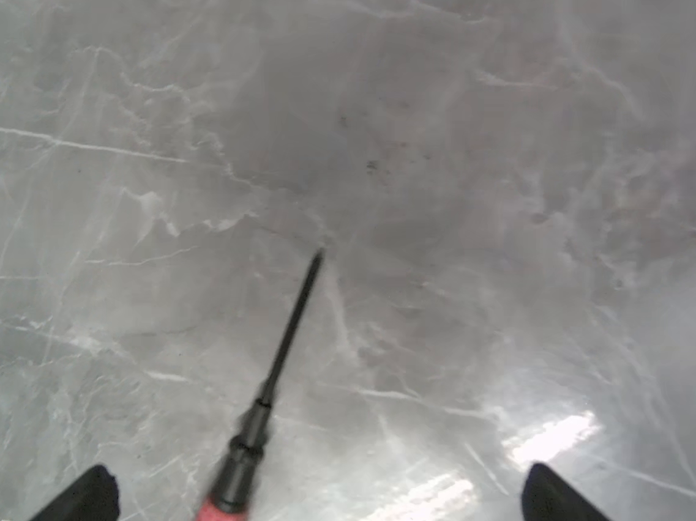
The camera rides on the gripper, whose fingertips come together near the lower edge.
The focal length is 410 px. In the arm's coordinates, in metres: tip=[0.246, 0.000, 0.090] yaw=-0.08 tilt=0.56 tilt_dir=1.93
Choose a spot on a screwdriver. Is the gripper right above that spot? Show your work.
Screwdriver: at (250, 435)
Where the gripper would land: (351, 394)
Offset right in the image ≈ -0.043 m
Offset up in the image ≈ -0.017 m
Image right, in the arm's axes = (cos(yaw), sin(yaw)) = (cos(-0.08), sin(-0.08)) = (0.997, -0.080)
Image up, in the arm's axes = (-sin(yaw), cos(yaw)) = (0.080, 0.997)
Move = offset right × image right + offset up × image up = -0.043 × (0.997, -0.080) + (-0.017) × (0.080, 0.997) = (-0.044, -0.014) m
Target = tip + move = (0.246, 0.000) + (-0.044, -0.014) = (0.202, -0.014) m
Length of the move = √((-0.044)² + (-0.014)²) = 0.046 m
Lined up (within 0.02 m)? 0.046 ≥ 0.02, so no
